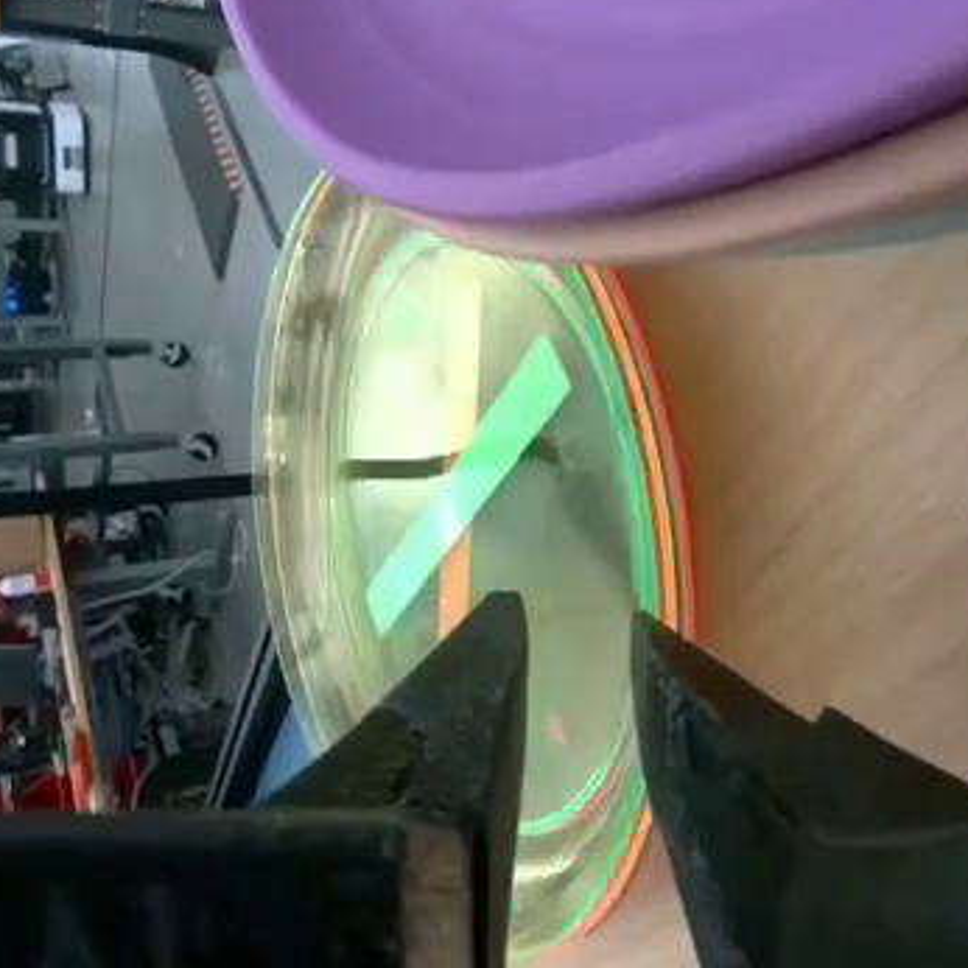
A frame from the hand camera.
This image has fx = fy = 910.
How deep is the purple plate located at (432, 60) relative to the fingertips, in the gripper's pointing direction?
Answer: Approx. 0.011 metres
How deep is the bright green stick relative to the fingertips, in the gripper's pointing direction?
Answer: Approx. 0.056 metres
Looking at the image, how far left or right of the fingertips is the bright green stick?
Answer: Left 0.001 metres
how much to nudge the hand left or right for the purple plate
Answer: Left 0.015 metres
